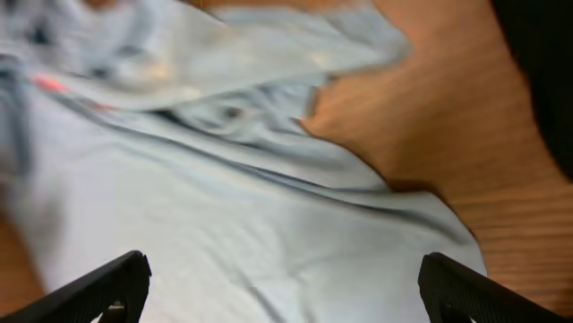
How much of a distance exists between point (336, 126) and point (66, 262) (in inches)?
15.63

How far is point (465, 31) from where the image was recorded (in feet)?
0.600

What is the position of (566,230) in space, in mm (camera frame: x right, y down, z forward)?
(183, 45, 187)

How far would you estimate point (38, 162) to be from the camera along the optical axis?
1.173 ft

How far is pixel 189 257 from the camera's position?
0.998 feet

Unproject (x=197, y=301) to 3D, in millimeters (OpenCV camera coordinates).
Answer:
(-94, 154, 313)

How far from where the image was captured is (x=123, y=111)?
0.294 meters

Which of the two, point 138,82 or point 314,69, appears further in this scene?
point 138,82

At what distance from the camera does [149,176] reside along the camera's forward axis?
11.78 inches

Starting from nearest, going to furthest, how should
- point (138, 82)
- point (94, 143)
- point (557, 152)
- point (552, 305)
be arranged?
point (557, 152), point (552, 305), point (138, 82), point (94, 143)

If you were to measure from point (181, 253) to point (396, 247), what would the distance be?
0.215 m

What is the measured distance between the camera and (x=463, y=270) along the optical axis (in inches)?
3.03

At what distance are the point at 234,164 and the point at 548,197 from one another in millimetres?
230

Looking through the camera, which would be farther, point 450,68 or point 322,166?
point 322,166

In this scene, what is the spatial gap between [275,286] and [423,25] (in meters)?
0.246

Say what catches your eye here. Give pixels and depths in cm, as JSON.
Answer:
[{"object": "shirt", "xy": [252, 225], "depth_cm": 26.9}]

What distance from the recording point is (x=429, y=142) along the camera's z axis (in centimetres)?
20.4

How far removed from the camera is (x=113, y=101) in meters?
0.294
